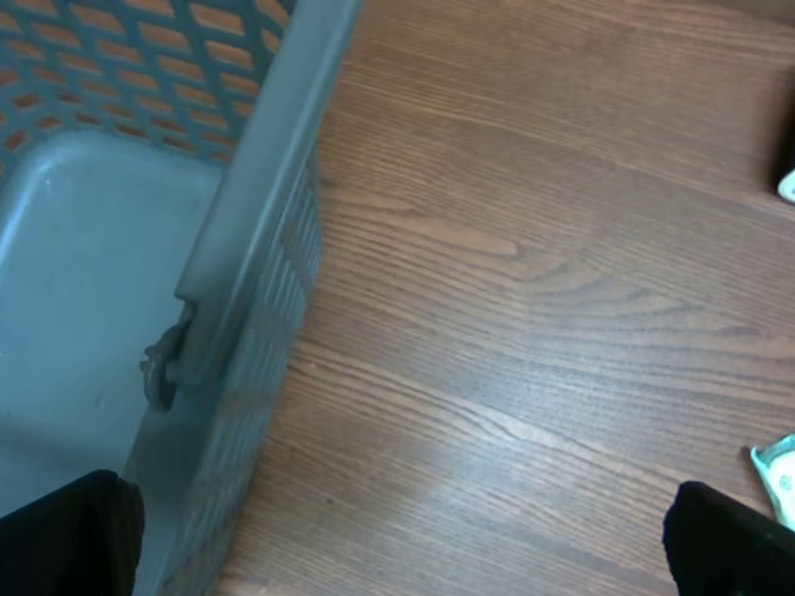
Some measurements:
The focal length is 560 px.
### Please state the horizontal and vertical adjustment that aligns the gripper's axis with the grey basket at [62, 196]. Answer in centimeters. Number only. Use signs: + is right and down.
[-24.2, 2.9]

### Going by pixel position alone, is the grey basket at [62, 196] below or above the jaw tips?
above

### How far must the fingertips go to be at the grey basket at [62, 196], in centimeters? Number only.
40.4

